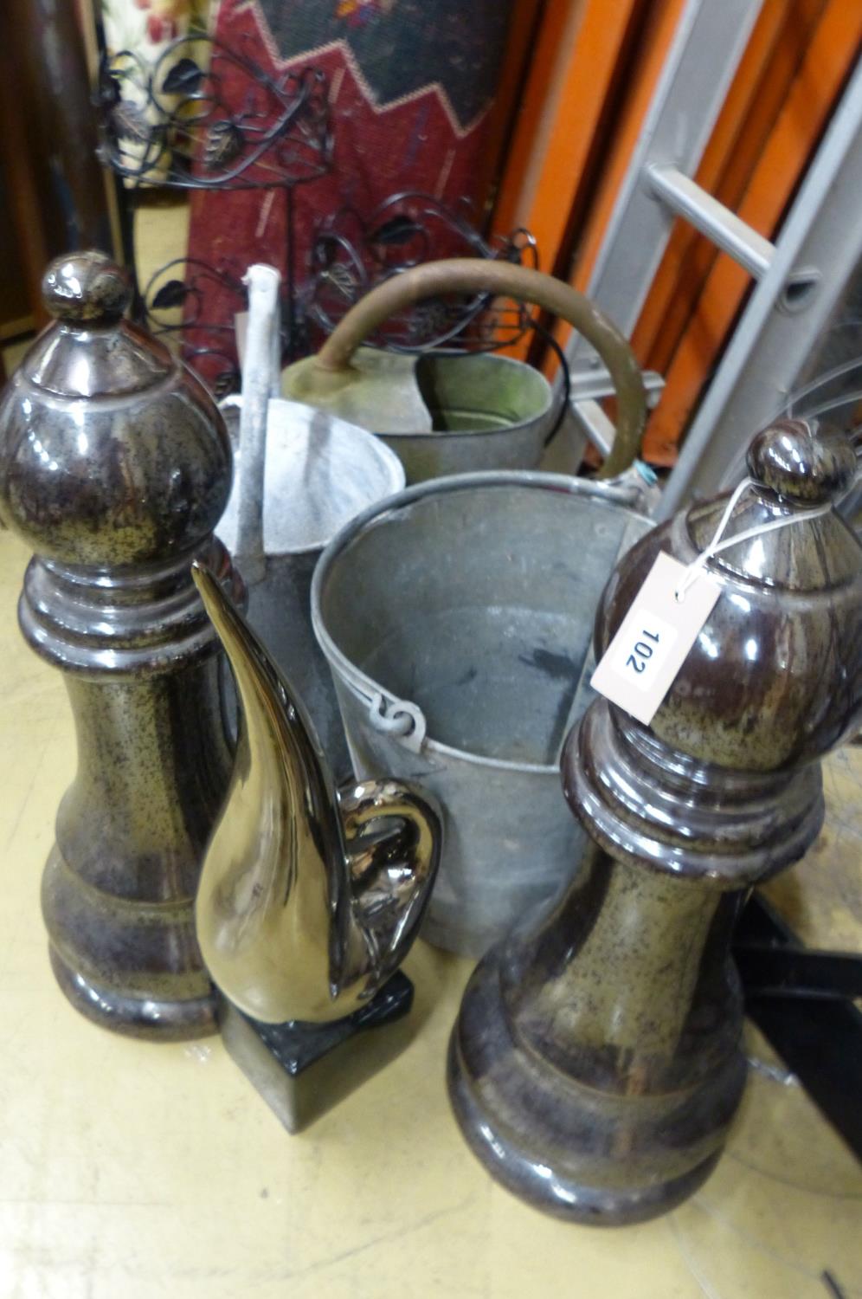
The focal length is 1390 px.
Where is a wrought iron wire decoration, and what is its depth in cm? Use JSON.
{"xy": [279, 150], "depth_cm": 135.6}
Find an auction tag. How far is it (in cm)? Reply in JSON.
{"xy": [654, 638], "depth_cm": 66.1}
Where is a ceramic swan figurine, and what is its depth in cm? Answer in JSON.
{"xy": [305, 856], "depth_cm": 75.5}
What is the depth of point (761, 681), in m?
0.64
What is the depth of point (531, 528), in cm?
110.0
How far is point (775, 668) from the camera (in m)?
0.64
